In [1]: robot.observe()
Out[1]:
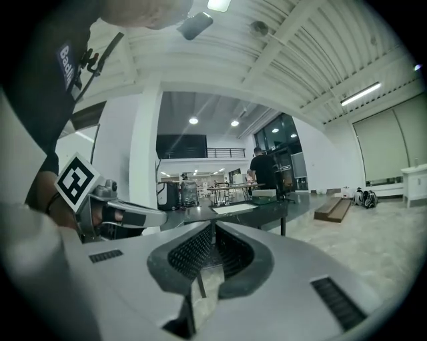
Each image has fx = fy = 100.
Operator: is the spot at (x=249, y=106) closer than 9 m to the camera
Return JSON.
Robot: {"estimate": true}
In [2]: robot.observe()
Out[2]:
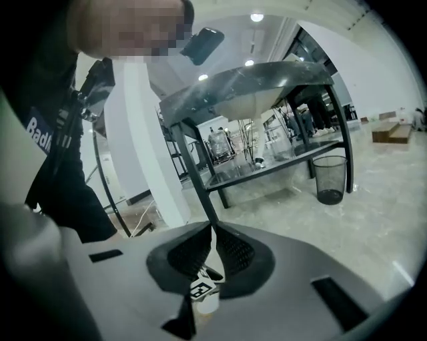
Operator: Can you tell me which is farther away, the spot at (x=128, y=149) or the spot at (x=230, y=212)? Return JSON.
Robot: {"estimate": "spot at (x=128, y=149)"}
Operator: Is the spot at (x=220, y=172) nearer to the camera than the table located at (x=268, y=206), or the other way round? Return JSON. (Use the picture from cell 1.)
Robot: {"estimate": "table located at (x=268, y=206)"}
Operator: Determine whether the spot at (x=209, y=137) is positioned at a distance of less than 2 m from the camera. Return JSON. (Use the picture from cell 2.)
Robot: {"estimate": false}
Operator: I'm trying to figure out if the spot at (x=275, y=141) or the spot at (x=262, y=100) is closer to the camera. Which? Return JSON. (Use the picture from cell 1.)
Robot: {"estimate": "spot at (x=262, y=100)"}
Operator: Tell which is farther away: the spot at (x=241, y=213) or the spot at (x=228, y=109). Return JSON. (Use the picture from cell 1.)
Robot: {"estimate": "spot at (x=228, y=109)"}
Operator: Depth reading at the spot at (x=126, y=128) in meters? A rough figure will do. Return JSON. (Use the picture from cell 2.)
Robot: {"estimate_m": 1.3}
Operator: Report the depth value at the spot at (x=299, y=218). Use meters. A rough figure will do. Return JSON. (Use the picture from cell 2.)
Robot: {"estimate_m": 0.5}
